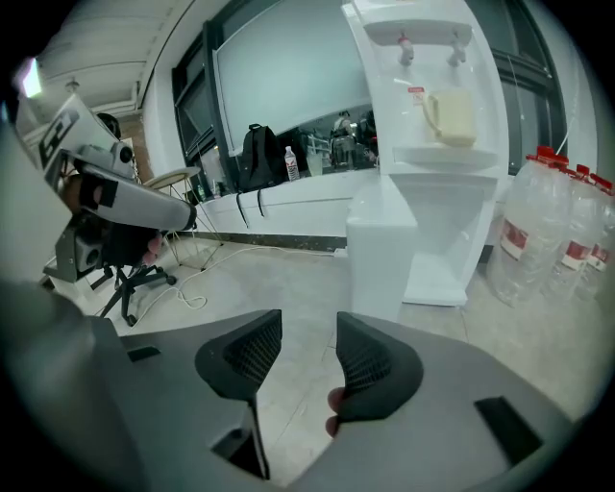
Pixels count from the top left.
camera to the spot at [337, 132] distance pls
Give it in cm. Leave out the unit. 62.8
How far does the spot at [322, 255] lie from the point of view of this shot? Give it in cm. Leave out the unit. 77.4
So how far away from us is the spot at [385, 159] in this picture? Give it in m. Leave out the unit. 0.255
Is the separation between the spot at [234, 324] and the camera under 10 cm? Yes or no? Yes
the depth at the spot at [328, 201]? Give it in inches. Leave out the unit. 25.9
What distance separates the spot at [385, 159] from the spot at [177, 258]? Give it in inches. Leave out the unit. 68.1
